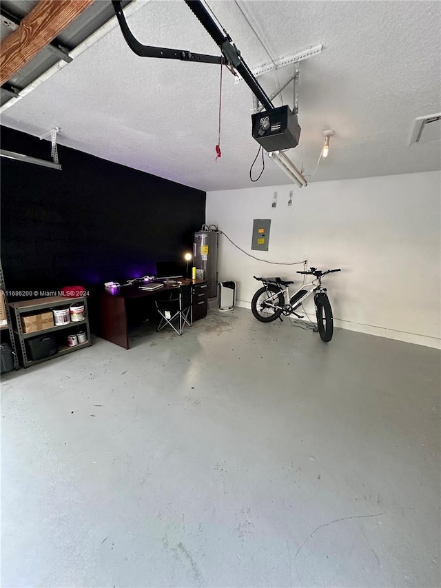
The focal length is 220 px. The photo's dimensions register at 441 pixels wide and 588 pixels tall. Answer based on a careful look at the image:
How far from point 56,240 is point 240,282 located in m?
3.51

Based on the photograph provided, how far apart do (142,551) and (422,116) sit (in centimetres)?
358

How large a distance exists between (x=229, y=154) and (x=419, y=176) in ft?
9.29

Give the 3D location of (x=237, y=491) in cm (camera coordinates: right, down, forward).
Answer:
(10, 121, 137)

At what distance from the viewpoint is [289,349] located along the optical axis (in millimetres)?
3197

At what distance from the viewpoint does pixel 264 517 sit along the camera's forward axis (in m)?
1.25

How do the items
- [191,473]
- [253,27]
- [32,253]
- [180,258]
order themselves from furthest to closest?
[180,258], [32,253], [191,473], [253,27]

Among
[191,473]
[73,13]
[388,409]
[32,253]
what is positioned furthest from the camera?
[32,253]

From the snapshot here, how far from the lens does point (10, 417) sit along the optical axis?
6.07 feet

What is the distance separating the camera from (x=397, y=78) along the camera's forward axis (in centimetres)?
148

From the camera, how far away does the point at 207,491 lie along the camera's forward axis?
1359 mm

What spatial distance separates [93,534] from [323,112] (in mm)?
3273

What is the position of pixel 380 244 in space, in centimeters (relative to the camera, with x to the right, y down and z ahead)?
(262, -81, 366)

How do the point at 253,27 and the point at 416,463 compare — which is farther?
the point at 416,463

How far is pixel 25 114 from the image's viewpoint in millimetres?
2127

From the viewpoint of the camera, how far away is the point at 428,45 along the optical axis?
1236mm

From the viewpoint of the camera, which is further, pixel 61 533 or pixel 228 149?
pixel 228 149

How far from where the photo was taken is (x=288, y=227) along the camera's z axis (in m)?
4.46

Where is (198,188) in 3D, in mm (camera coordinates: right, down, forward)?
(-487, -2367, 5008)

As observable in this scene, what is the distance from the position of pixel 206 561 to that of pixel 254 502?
371 mm

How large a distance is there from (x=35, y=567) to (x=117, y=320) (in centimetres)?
229

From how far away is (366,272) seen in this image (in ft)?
12.5

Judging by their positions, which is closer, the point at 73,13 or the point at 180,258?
the point at 73,13
